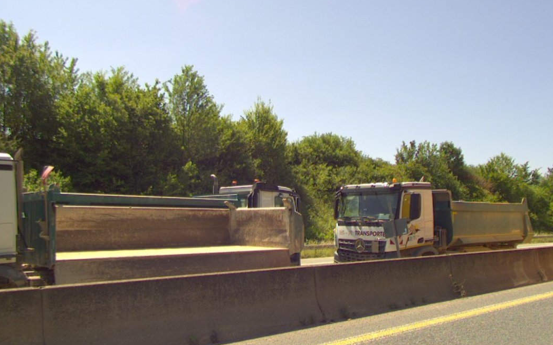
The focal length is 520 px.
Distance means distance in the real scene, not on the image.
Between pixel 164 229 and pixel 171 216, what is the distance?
1.23 ft

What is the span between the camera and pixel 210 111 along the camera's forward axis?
3823cm

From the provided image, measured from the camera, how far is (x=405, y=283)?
9.36 m

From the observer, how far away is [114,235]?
1239 cm

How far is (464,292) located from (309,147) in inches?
1690

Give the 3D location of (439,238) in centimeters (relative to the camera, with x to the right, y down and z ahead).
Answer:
(487, 191, 1575)

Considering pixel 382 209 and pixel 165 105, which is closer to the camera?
pixel 382 209

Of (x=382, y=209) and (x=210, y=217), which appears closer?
(x=210, y=217)

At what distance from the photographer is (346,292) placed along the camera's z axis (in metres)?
8.23

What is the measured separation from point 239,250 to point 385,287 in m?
4.02

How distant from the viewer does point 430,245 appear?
1485 centimetres

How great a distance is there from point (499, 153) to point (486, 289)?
68503 millimetres

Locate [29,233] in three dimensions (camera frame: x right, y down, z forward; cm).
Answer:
(-476, 113, 988)

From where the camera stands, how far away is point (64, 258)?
9.25m

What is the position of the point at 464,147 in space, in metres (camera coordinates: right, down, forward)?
(23.93, -3.04, 68.40)

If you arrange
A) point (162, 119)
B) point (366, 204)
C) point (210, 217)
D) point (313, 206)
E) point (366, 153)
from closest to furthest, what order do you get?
1. point (210, 217)
2. point (366, 204)
3. point (162, 119)
4. point (313, 206)
5. point (366, 153)

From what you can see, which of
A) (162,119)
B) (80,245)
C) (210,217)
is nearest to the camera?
(80,245)

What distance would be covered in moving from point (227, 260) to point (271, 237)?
2.17 meters

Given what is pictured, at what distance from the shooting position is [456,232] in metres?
16.0

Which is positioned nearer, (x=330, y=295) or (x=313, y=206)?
(x=330, y=295)

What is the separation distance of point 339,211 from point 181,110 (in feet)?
80.7

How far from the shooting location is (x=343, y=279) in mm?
8223

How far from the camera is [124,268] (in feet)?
32.4
